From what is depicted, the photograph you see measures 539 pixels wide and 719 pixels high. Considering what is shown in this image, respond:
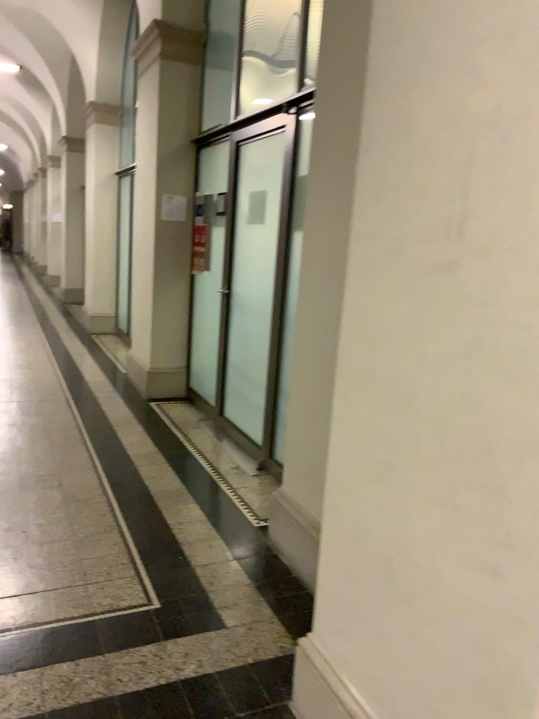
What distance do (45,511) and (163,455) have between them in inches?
37.8

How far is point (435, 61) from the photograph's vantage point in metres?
1.26

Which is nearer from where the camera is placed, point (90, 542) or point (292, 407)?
point (90, 542)

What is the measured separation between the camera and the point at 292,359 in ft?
11.2

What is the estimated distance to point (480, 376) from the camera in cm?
113

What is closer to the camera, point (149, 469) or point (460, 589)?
point (460, 589)

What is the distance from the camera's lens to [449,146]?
47.8 inches

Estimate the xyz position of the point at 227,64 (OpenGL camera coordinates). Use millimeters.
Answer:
(-315, 2203, -4574)

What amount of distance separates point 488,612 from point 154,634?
1.35 meters

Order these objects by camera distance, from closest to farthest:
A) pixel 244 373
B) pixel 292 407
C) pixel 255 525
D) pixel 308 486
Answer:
pixel 308 486
pixel 255 525
pixel 292 407
pixel 244 373

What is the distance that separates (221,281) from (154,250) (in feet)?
2.36

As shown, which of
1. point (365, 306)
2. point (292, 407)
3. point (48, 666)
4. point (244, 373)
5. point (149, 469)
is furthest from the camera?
point (244, 373)

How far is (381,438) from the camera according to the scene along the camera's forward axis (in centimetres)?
146

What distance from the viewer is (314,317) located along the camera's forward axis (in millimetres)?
2553

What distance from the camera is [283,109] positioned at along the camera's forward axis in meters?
3.28

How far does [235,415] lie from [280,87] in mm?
2310

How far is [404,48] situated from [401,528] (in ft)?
3.62

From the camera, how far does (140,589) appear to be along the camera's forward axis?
7.62 feet

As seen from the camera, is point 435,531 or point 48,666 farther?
point 48,666

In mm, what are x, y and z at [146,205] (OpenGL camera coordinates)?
(-1023, 1224, -4977)

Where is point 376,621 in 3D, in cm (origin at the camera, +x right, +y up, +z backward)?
(27, -66, -147)

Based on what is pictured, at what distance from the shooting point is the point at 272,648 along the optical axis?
204cm

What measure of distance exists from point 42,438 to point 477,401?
3401 mm
